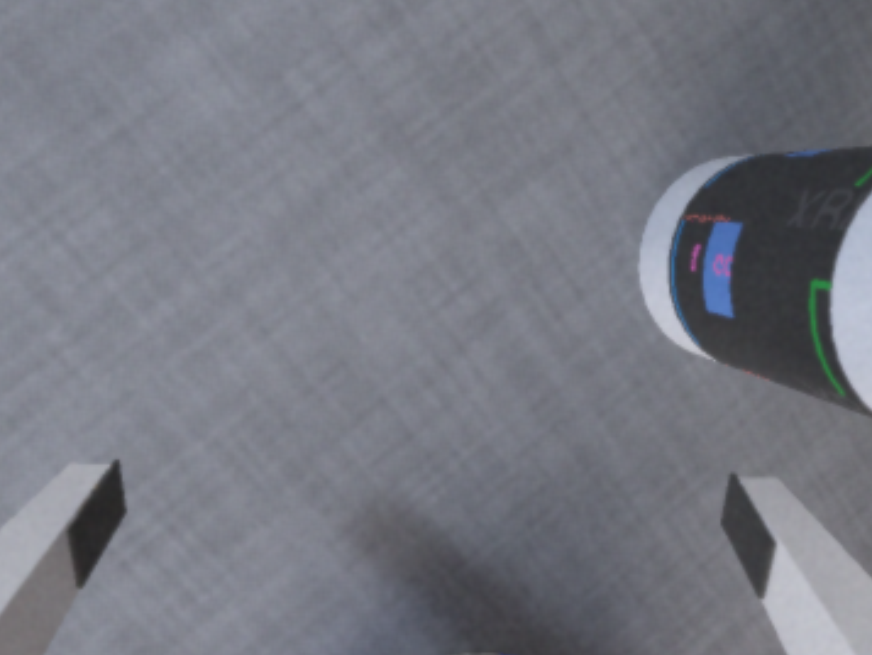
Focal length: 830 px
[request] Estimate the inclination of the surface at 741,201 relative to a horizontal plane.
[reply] approx. 90 deg
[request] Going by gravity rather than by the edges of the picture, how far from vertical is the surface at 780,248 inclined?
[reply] approx. 0 deg
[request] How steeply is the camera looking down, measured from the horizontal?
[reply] approx. 75 deg
